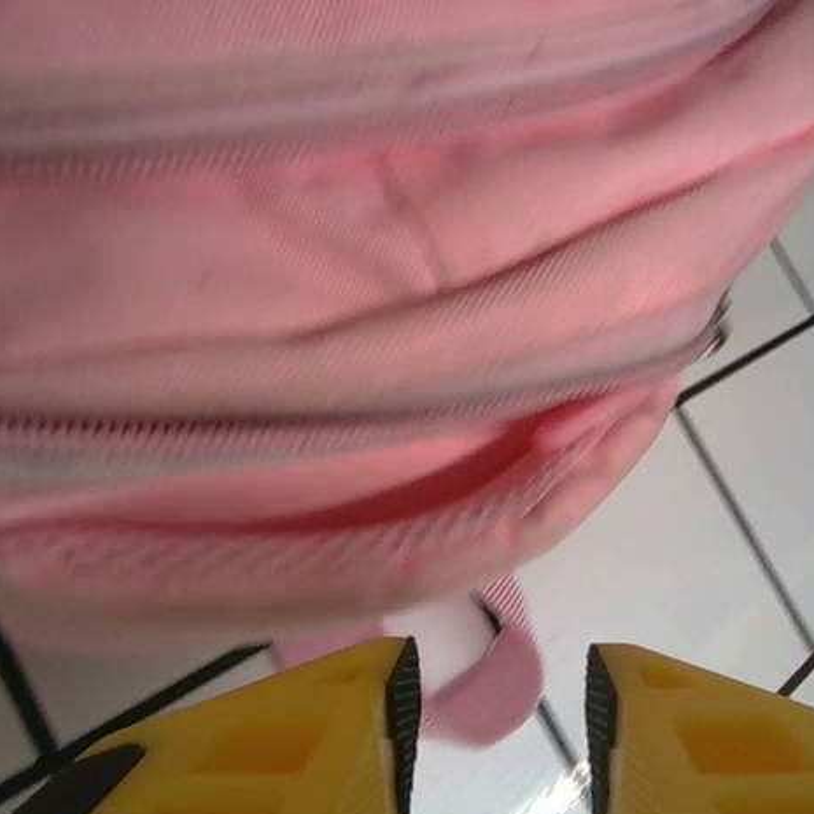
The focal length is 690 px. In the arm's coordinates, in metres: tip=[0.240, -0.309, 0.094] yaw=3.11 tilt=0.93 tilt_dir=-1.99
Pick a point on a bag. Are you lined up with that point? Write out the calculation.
Bag: at (326, 293)
Spot straight below the gripper: (335, 683)
Offset right in the image ≈ -0.029 m
Offset up in the image ≈ 0.052 m
Image right, in the arm's axes = (cos(yaw), sin(yaw)) = (cos(3.11), sin(3.11)) = (-1.000, 0.032)
Image up, in the arm's axes = (-sin(yaw), cos(yaw)) = (-0.032, -1.000)
Move = offset right * image right + offset up * image up = -0.029 * (-1.000, 0.032) + 0.052 * (-0.032, -1.000) = (0.027, -0.053) m
Target = tip + move = (0.240, -0.309) + (0.027, -0.053) = (0.267, -0.362) m
Distance to move = sqrt(0.027^2 + (-0.053)^2) = 0.059 m
Lined up (within 0.02 m)? 0.059 >= 0.02, so no
